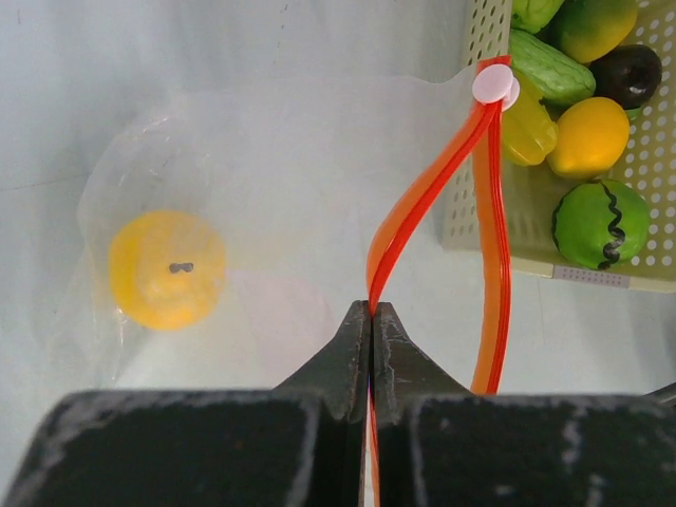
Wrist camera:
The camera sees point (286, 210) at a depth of 0.36 m.
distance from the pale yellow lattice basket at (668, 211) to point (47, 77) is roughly 0.51 m
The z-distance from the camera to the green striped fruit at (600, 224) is 0.36 m.
